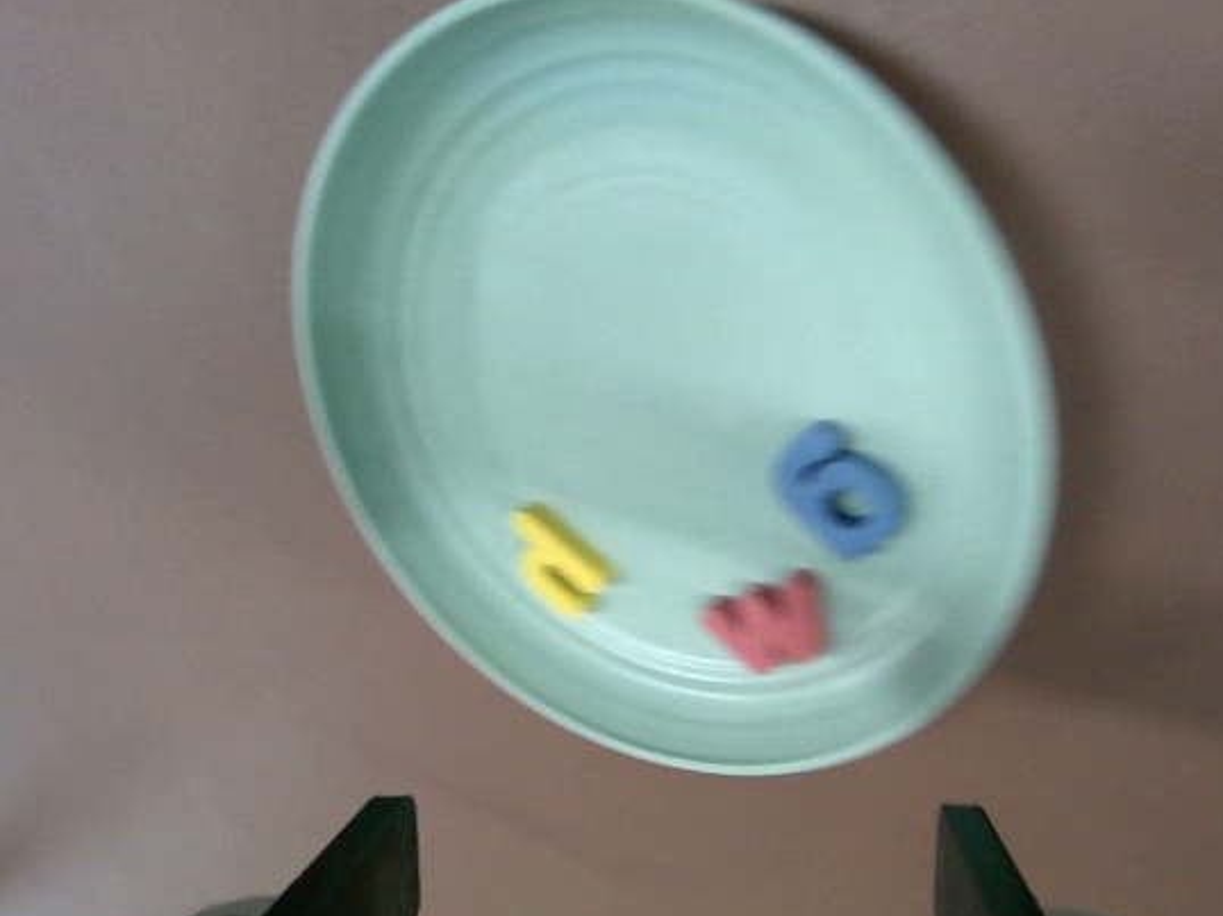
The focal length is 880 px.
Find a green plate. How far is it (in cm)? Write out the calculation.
Pixel: (662, 257)
Opposite edges: (442, 12), (907, 735)
Span in pixels = √((907 - 442)² + (735 - 12)²) = 860 px
True span ≈ 19.1 cm
Distance from the camera = focal length · true span / span in pixels = 880 · 19.1 / 860 = 19.5 cm
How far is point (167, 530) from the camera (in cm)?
35.6
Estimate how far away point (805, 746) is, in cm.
23.6
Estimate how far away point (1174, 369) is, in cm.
18.1
